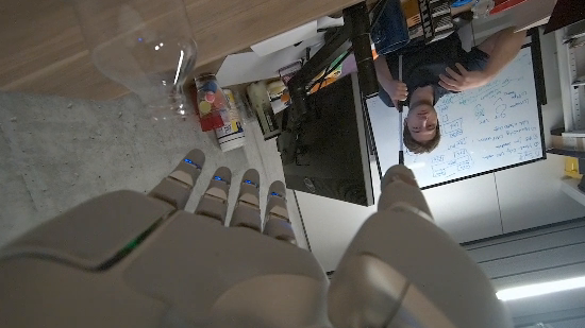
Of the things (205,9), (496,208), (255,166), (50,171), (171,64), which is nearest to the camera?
(171,64)

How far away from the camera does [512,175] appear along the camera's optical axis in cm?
202.2

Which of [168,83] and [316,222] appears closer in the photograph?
[168,83]

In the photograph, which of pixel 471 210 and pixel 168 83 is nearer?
pixel 168 83

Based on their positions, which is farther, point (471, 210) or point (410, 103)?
point (471, 210)

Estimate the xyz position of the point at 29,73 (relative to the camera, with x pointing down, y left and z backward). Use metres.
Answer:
(-0.108, 0.341, -0.311)

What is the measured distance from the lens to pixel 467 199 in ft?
6.823

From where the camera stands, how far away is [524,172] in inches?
78.94

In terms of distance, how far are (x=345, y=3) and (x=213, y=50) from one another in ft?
0.762

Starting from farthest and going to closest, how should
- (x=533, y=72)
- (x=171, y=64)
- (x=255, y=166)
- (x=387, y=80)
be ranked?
1. (x=533, y=72)
2. (x=255, y=166)
3. (x=387, y=80)
4. (x=171, y=64)

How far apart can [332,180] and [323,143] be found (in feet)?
0.412

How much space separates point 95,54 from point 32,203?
33.5 cm

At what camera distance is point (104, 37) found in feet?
0.444

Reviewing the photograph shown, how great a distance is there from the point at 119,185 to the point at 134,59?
0.429 meters

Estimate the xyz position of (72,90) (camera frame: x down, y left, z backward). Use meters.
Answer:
(-0.110, 0.360, -0.392)

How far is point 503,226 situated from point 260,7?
8.901ft

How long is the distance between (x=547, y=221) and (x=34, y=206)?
3120mm

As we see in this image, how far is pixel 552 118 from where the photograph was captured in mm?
1889

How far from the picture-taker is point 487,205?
206.6 centimetres

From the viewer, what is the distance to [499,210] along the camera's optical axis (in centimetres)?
207.1

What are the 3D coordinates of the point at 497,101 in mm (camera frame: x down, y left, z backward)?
(-420, -1492, -1730)

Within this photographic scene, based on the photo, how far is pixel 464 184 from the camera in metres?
2.068

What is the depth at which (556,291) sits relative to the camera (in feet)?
4.459
